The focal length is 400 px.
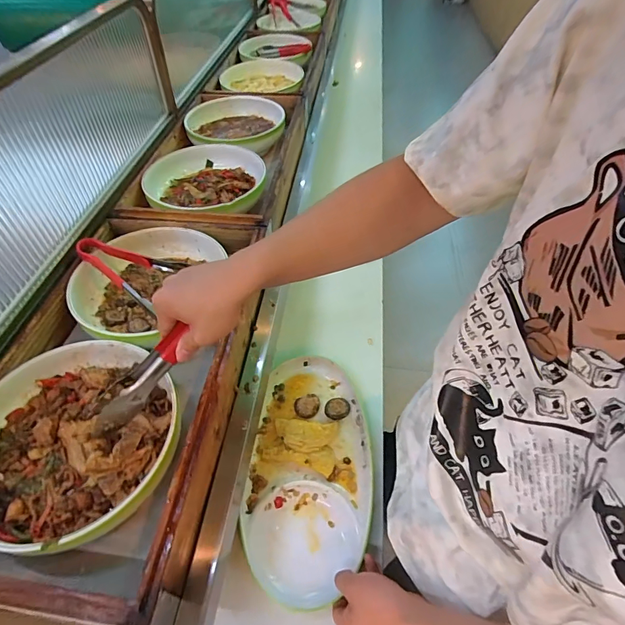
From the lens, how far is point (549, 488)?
263 millimetres

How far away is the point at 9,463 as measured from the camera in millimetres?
437

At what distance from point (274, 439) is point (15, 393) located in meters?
0.361

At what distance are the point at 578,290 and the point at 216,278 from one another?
282mm

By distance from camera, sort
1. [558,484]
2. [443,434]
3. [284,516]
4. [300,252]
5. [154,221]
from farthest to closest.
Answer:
[154,221]
[284,516]
[300,252]
[443,434]
[558,484]

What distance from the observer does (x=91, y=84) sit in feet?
3.093

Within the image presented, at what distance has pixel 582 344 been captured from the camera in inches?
8.81

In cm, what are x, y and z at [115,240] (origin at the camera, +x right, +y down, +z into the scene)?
(-33.5, -12.1, 65.9)

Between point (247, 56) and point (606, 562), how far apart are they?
1455 millimetres

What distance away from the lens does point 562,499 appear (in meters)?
0.252

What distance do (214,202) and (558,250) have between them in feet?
2.234

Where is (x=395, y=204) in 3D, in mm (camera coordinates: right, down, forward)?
(77, -101, 377)

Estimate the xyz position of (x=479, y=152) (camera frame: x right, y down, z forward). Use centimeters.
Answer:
(12.6, -12.1, 31.1)

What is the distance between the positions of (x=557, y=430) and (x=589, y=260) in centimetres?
11.1

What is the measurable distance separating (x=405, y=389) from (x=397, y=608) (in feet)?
3.813

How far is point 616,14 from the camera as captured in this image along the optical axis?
0.702 ft

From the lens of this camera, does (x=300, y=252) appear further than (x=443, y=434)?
Yes

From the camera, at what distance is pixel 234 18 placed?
147.2cm

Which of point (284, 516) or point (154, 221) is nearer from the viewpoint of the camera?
point (284, 516)

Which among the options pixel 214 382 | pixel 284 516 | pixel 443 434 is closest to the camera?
pixel 443 434

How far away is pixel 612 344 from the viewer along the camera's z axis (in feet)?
0.688

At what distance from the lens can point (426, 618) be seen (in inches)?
16.02
